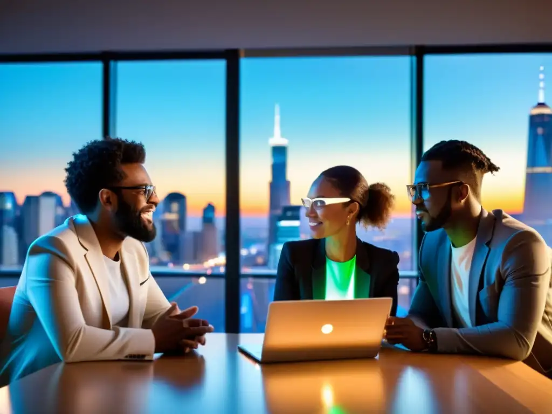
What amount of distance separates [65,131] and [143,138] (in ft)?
2.31

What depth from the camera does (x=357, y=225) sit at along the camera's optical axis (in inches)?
116

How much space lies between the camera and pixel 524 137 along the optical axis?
4.91 m

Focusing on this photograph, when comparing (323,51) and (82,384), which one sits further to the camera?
(323,51)

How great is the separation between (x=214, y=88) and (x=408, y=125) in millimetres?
1662

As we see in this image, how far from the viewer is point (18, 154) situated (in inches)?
207

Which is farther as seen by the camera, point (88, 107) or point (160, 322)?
point (88, 107)

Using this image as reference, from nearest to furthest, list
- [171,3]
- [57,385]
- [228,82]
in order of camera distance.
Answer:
1. [57,385]
2. [171,3]
3. [228,82]

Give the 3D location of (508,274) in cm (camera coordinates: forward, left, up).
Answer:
(230, -90, -26)

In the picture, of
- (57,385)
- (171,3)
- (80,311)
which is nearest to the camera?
(57,385)

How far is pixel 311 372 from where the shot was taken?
187 centimetres

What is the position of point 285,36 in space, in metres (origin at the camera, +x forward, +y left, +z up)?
(4.48, -0.08, 1.28)

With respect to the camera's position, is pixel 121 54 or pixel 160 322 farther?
pixel 121 54

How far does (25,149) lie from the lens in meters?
5.25

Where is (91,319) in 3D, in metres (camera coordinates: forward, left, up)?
(2.22, 0.69, -0.42)

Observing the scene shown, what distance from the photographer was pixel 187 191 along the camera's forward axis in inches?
202

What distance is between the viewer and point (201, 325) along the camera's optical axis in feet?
7.04

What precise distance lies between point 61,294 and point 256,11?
268 cm

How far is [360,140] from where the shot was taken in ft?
16.4

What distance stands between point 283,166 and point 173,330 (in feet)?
10.1

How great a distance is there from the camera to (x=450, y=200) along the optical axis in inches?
101

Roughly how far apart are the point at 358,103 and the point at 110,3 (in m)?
2.14

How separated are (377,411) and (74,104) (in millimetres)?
4433
